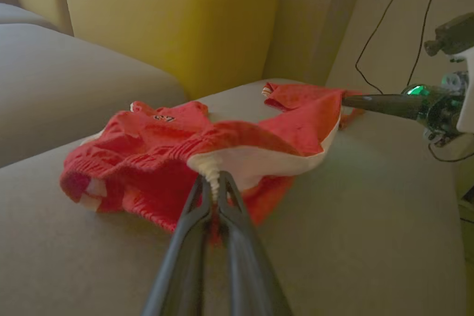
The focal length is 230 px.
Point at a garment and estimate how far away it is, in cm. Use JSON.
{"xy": [103, 175], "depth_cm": 16.6}
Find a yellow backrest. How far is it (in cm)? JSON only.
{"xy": [191, 27], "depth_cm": 64.4}
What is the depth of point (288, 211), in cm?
24.5
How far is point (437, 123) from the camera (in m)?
0.234
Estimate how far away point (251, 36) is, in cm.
72.6
